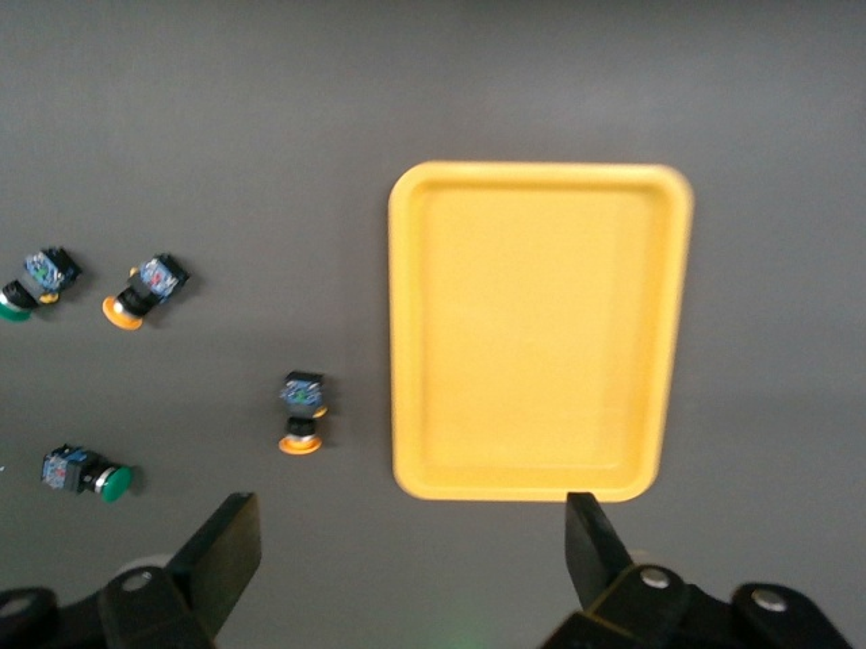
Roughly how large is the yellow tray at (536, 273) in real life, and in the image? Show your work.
True span: about 33.4 cm
Opposite edges: (538, 500), (541, 163)
Apparent span = sqrt((541 - 538)^2 + (500 - 163)^2) = 337 px
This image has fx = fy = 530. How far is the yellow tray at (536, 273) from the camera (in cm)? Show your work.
Distance from the camera = focal length * true span / apparent span = 530 * 33.4 / 337 = 52.5 cm
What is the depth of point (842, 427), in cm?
54.5
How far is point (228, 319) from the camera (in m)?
0.530
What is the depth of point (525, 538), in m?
0.590
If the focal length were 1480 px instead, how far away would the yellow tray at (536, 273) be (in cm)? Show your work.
Distance from the camera = focal length * true span / apparent span = 1480 * 33.4 / 337 = 146.7 cm
